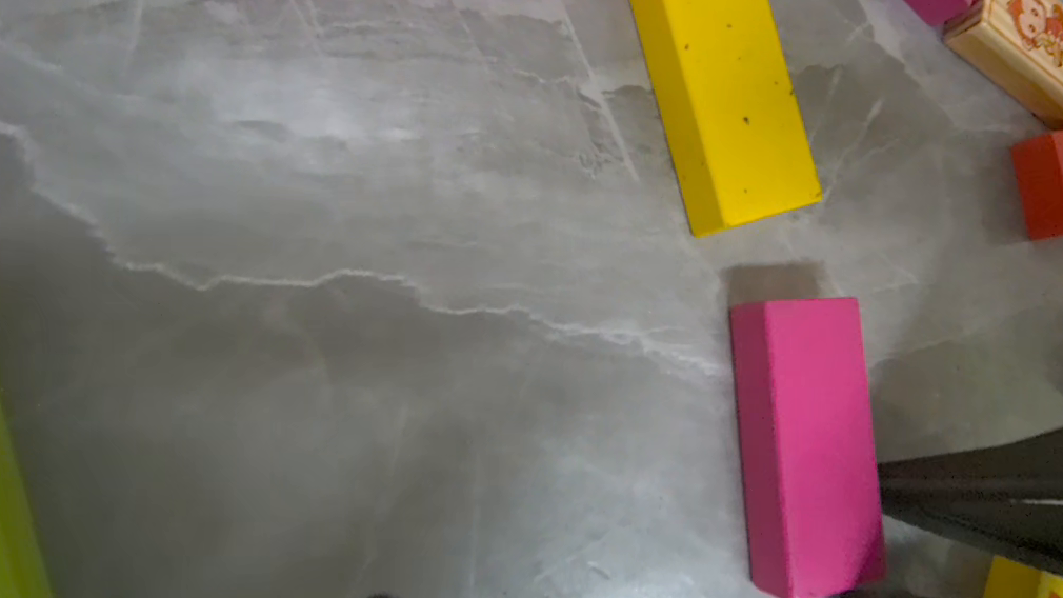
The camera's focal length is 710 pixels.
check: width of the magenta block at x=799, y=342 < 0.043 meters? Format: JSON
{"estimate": true}

